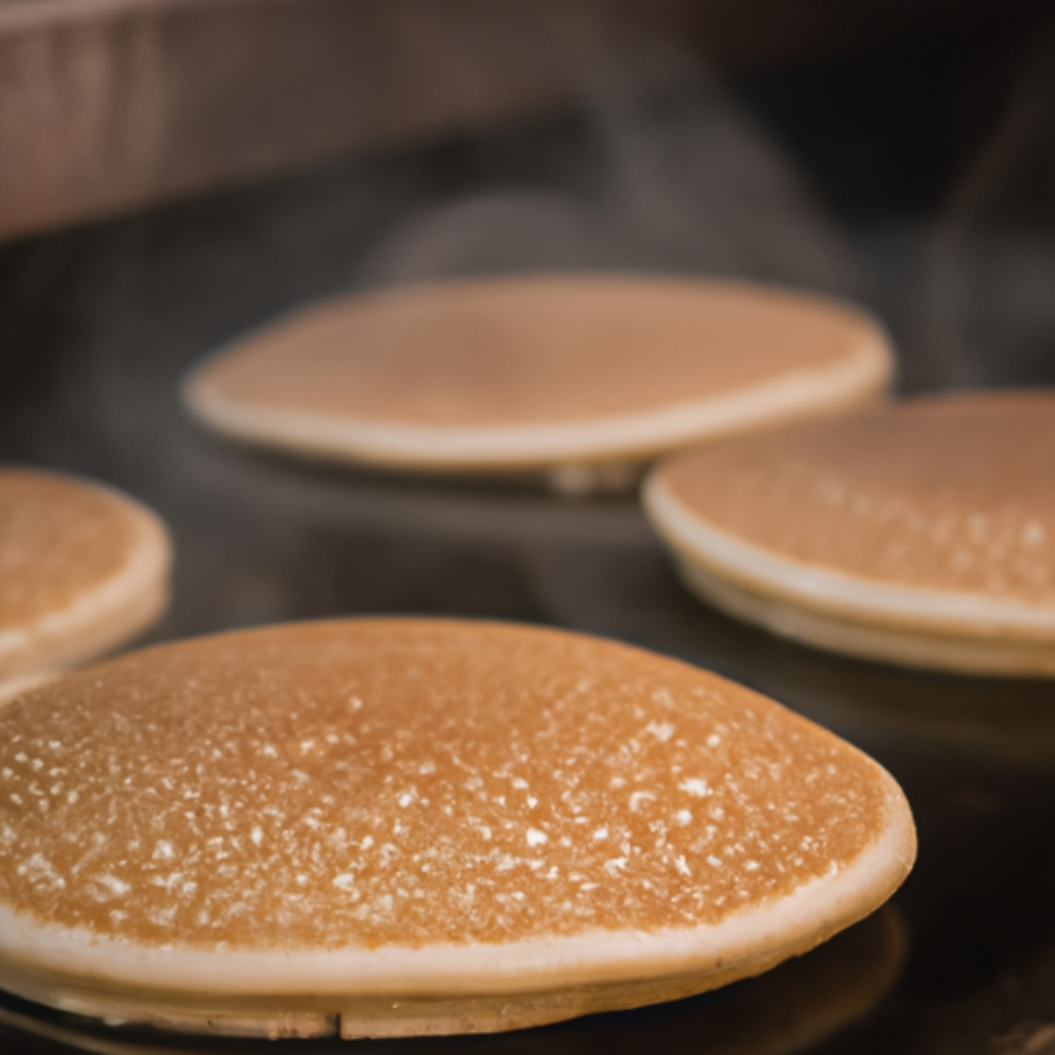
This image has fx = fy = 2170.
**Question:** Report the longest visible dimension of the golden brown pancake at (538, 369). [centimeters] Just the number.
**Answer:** 10.8

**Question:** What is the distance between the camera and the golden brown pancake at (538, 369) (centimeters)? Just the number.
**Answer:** 33.4

